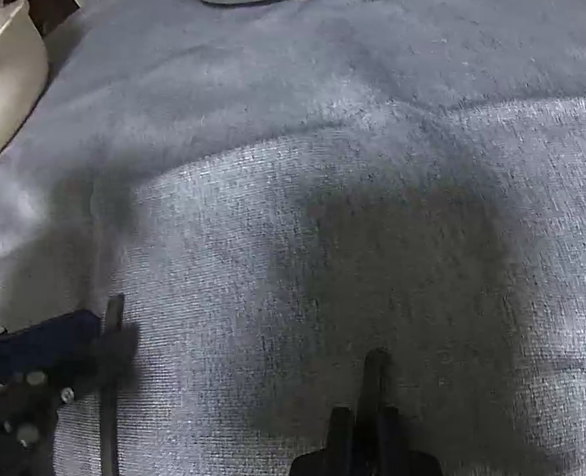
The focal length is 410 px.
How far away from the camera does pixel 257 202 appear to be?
0.543 feet

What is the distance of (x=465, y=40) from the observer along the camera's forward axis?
179 mm

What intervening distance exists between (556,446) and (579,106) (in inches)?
5.63

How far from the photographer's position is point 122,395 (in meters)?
0.147

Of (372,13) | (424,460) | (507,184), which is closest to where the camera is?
(424,460)

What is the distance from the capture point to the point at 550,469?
3.56 inches

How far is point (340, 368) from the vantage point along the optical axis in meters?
0.126

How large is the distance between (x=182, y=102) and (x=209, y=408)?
161 mm

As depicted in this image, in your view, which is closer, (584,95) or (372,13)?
(584,95)

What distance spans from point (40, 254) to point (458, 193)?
21.6cm

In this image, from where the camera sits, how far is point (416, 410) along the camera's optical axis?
11.3 centimetres

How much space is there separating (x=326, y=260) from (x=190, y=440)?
0.081 meters

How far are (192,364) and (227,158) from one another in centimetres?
9.0

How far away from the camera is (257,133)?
0.184 metres

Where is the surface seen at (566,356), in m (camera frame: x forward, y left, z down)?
(0.104, -0.086, 0.035)

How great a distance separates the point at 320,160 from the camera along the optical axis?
0.165 m

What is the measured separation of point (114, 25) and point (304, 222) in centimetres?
31.0

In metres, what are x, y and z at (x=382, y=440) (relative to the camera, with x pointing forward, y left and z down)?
(0.093, -0.022, 0.051)

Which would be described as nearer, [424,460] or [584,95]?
[424,460]

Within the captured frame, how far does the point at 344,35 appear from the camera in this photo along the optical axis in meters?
0.203

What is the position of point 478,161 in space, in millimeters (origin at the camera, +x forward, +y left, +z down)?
(145, -69, -32)

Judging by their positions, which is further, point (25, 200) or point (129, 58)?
point (129, 58)

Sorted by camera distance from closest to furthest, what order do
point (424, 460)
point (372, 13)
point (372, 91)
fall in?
point (424, 460) < point (372, 91) < point (372, 13)
